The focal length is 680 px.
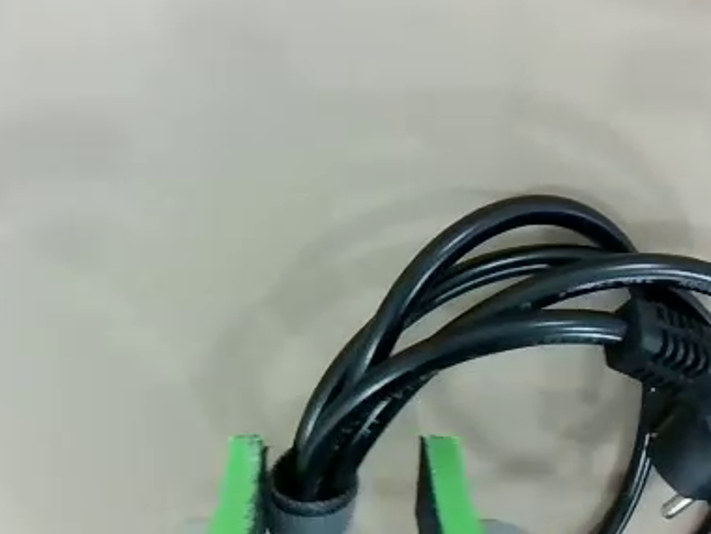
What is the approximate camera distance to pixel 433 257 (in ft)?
0.461

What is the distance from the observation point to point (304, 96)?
159mm

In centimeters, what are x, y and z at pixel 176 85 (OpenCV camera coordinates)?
(-4.4, -4.5, 16.1)

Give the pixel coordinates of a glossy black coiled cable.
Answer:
[363, 364]

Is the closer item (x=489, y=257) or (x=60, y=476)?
(x=489, y=257)

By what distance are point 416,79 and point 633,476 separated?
0.123m

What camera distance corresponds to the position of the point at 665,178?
0.154 meters

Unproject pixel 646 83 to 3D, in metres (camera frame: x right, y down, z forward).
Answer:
(0.069, -0.044, 0.147)

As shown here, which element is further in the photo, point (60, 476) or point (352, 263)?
point (60, 476)

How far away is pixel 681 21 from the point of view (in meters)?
0.141

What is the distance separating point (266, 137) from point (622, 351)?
95mm

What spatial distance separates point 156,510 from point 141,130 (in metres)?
0.122

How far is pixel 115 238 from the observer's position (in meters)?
0.177

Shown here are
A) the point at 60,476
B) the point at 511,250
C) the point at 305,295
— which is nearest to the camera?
the point at 511,250

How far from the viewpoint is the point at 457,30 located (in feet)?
0.490

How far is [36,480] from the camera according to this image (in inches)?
8.29

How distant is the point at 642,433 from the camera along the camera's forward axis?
0.565 ft
